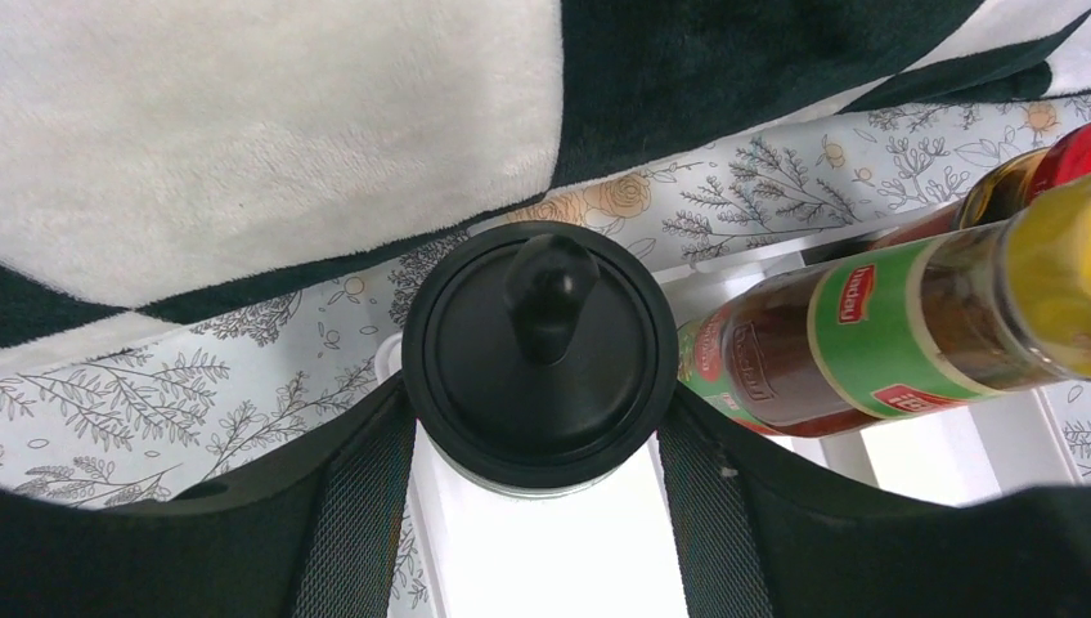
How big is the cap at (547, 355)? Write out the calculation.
True size ≈ 5.8 cm
Opposite edges: (403, 355), (677, 355)
Size in pixels = 677 - 403 = 274 px
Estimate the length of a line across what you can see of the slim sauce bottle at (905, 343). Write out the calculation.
True size ≈ 3.8 cm
Opposite edges: (876, 251), (928, 412)
Size in pixels = √((928 - 876)² + (412 - 251)²) = 169 px
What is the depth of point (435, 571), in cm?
23.8
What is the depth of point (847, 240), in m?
0.263
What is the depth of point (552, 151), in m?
0.162
